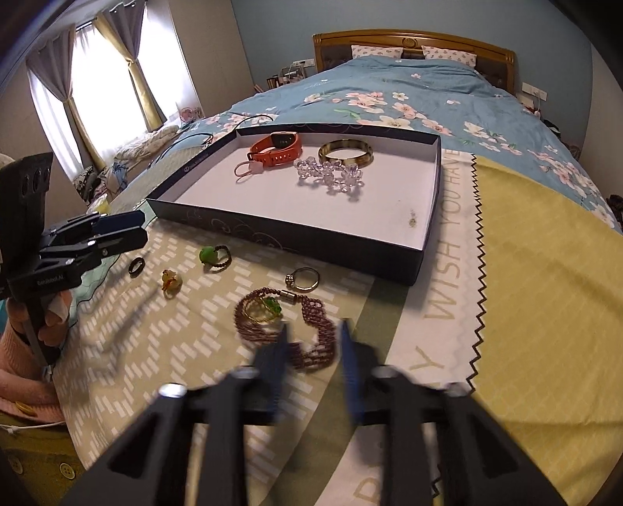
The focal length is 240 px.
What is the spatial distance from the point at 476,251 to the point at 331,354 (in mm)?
126

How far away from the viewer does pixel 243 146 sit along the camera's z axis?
0.332m

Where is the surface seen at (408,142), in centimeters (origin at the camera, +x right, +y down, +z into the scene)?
(10.8, -14.4, 22.8)

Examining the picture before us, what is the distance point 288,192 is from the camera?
22.2cm

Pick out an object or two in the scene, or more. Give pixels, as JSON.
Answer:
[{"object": "silver ring", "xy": [306, 278]}, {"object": "yellow ring", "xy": [171, 280]}, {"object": "purple bead bracelet", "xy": [290, 323]}]

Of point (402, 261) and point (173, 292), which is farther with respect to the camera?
point (173, 292)

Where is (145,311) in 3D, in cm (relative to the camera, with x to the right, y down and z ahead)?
(-14.0, 3.5, 16.3)

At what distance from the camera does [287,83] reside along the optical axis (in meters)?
1.881

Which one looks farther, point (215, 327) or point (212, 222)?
point (212, 222)

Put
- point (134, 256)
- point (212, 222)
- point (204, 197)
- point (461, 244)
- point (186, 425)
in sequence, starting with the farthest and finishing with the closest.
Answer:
point (204, 197) > point (134, 256) > point (212, 222) > point (461, 244) > point (186, 425)

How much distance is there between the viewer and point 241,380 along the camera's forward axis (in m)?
0.073

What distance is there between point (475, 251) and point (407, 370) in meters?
0.102

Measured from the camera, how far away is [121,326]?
0.157m

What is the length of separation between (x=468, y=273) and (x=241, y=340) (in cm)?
15.3

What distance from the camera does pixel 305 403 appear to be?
10.8 centimetres

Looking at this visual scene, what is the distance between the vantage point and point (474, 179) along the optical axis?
0.639ft

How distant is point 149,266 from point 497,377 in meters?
0.290

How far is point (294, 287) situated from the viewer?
0.506 feet
